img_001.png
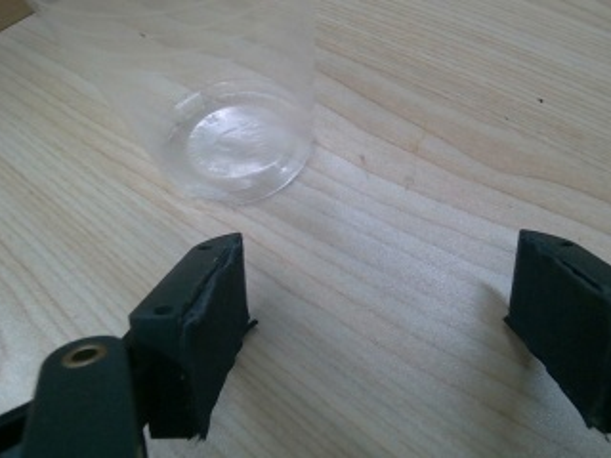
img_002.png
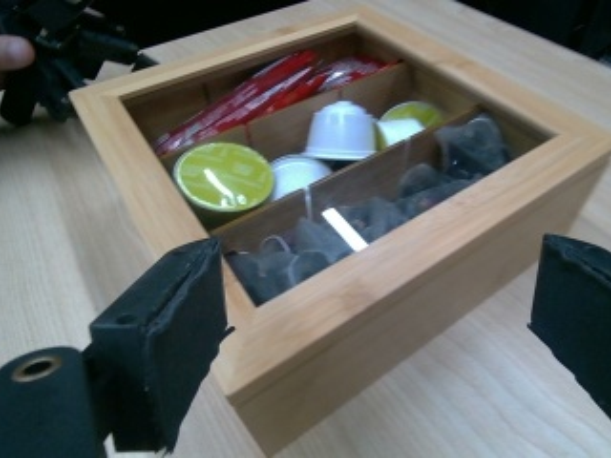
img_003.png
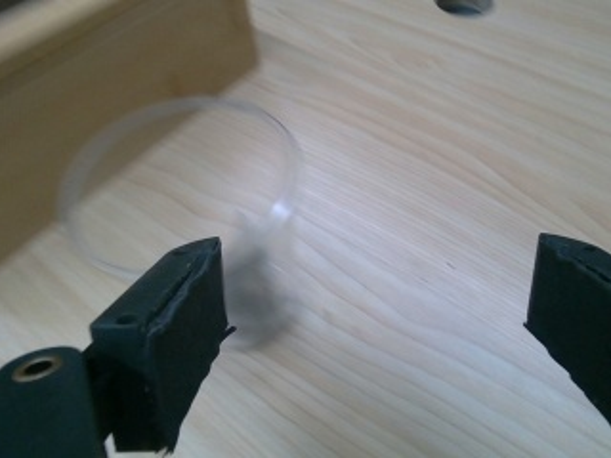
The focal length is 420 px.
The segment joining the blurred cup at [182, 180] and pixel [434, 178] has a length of 5.9 inches.
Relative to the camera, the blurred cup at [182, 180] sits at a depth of 10.0 inches.
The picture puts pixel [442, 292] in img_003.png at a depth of 7.9 inches.
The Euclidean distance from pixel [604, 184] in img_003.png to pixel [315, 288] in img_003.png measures 7.0 inches.
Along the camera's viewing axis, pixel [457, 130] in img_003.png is 10.2 inches out.
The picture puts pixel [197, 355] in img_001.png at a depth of 2.5 inches.
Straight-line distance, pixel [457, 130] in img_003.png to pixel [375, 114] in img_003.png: 2.1 inches.
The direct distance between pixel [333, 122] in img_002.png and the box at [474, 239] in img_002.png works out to 4.8 inches.
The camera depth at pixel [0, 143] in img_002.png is 15.4 inches.
